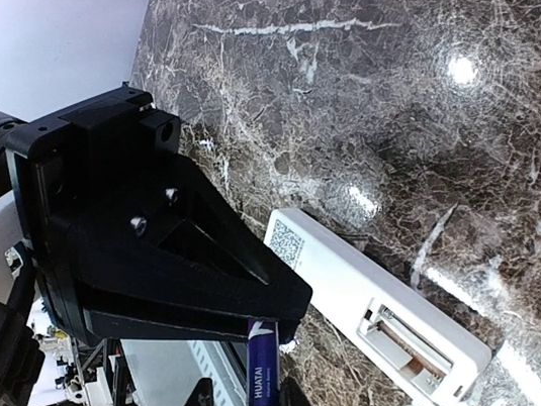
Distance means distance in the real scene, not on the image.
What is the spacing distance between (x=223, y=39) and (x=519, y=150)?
27.2cm

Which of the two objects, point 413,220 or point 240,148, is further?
point 240,148

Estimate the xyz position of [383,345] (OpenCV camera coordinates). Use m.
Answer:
(0.056, 0.068, 0.152)

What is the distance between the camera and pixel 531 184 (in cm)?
11.2

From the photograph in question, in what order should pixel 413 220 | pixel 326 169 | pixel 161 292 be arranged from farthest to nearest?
pixel 326 169, pixel 413 220, pixel 161 292

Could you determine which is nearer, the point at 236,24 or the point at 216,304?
the point at 216,304

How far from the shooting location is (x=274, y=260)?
0.124 meters

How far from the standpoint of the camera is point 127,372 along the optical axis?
0.676 m

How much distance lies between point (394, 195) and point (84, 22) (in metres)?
0.633

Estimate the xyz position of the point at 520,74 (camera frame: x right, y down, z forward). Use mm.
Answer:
(104, -54, 111)

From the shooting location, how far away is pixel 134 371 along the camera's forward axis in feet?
2.004

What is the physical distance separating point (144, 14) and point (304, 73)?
52.0 cm

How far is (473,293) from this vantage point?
132 mm

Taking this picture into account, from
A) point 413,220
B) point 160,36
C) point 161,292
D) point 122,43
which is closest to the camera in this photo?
point 161,292

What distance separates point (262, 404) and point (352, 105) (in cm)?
15.9

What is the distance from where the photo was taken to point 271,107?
248 millimetres

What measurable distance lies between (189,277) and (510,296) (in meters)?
0.127

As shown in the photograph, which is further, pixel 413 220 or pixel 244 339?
pixel 413 220

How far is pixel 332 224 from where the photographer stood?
20.2 centimetres

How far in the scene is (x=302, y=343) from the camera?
222 millimetres

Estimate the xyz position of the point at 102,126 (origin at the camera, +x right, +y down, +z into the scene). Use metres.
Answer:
(-0.053, -0.025, 0.100)

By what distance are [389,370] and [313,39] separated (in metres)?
0.198

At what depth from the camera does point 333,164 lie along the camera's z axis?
0.201 meters
